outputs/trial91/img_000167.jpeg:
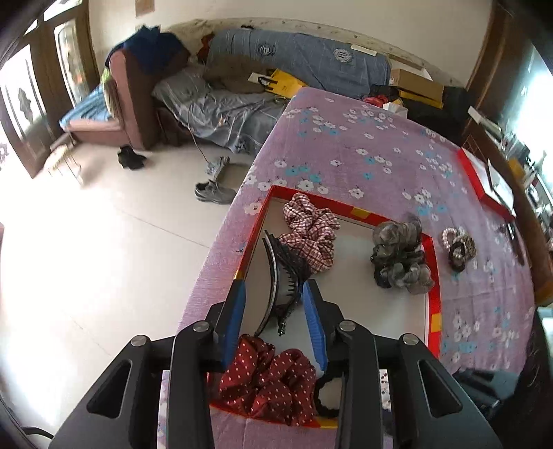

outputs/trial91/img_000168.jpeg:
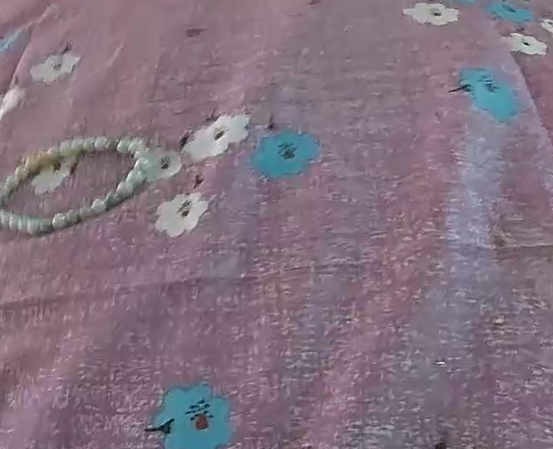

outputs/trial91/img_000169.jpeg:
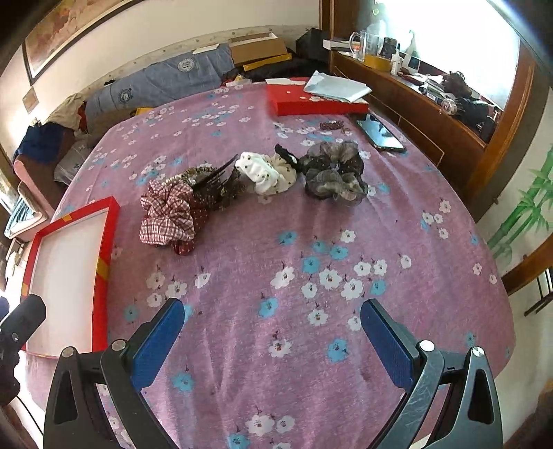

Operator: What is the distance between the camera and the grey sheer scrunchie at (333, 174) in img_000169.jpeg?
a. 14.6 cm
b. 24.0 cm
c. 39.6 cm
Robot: b.
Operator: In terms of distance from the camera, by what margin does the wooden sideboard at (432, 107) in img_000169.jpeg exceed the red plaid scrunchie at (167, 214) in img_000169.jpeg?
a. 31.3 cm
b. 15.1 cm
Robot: b.
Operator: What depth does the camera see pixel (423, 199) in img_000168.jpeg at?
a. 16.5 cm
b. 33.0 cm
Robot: a.
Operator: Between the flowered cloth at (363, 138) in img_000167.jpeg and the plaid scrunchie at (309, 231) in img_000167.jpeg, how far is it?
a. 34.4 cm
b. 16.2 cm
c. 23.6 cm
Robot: a.
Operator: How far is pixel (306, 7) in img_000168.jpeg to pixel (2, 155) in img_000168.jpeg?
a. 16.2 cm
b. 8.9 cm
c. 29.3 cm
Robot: a.
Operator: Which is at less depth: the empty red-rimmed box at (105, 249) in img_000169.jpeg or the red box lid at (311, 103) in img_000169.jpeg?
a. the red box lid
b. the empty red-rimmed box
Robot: b.
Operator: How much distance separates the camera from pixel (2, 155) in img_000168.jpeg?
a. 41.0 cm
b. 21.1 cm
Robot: b.
